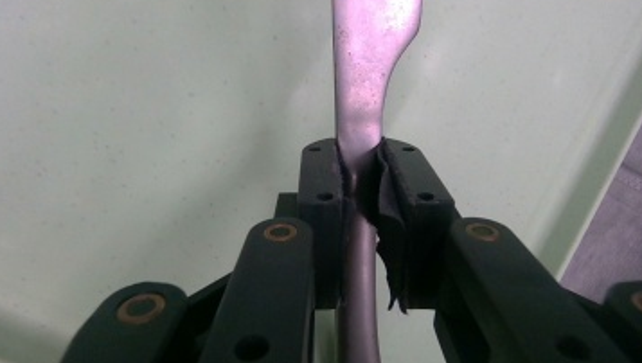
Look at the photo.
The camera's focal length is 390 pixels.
camera to the spot at pixel x=288, y=27 distance pls
In inches, please.
about 5.1 inches

distance from camera to the spot at pixel x=612, y=153? In inches, please.
about 6.2 inches

What depth would a depth sensor at the camera report for the spot at pixel x=107, y=169? In inches, please.
about 4.6 inches

Could you estimate how far the spot at pixel x=392, y=159 is from the camera? In inches, please.
about 3.8 inches

